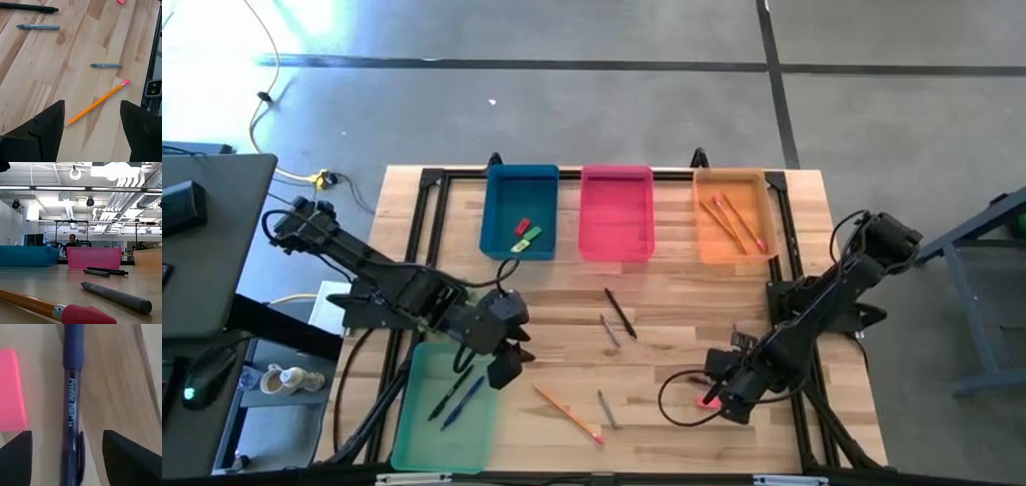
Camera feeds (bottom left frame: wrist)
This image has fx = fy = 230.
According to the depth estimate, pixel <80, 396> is 140 mm from the camera.
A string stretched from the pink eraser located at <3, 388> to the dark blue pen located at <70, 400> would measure 40 mm.
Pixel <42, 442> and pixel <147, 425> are 64 mm apart.
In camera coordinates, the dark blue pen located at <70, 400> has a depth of 135 mm.
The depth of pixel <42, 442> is 147 mm.
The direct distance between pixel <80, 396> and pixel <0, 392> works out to 47 mm.
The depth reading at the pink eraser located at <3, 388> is 133 mm.
